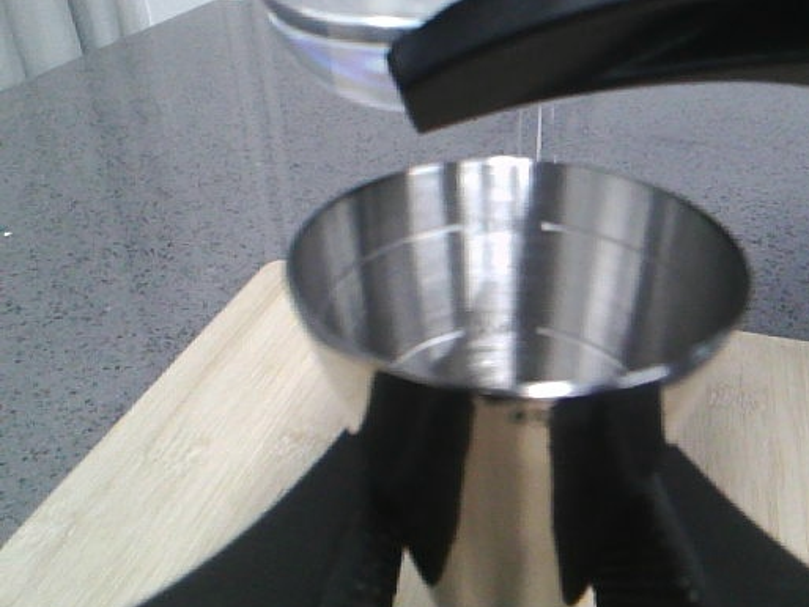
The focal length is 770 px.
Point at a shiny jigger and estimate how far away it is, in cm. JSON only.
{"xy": [501, 309], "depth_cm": 10.9}
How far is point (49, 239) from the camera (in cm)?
40.5
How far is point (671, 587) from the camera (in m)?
0.070
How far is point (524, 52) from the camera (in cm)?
9.3
